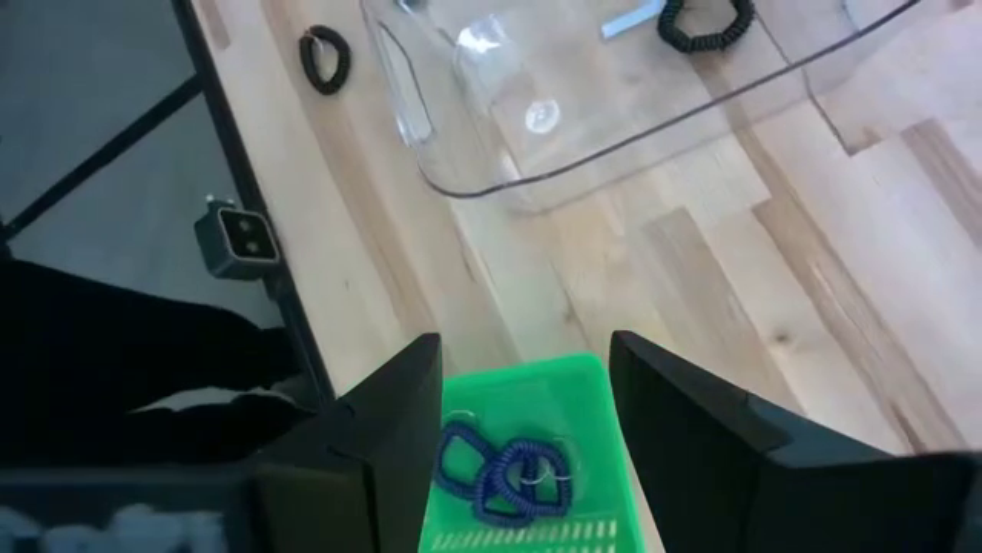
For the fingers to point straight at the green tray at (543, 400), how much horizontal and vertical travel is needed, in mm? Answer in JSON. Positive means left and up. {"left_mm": -24, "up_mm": -126}
